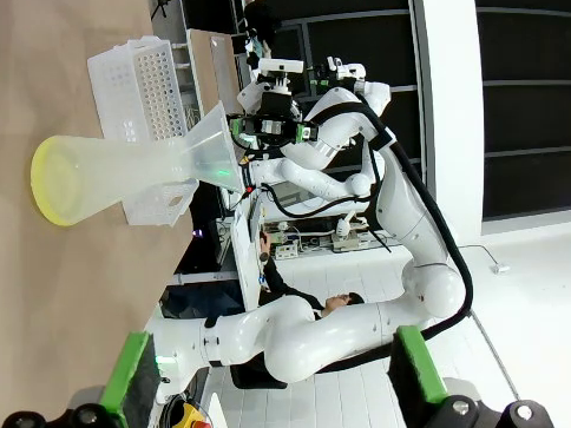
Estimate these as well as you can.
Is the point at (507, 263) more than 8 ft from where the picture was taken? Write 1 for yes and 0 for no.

1

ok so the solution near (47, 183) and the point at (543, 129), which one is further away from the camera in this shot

The more distant is the point at (543, 129).

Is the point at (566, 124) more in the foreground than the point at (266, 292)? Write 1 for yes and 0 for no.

0

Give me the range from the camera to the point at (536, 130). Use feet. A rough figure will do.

I'd estimate 15 ft.

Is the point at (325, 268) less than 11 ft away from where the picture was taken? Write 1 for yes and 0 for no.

0

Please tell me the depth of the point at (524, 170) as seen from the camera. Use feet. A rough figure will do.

Close to 16 ft.

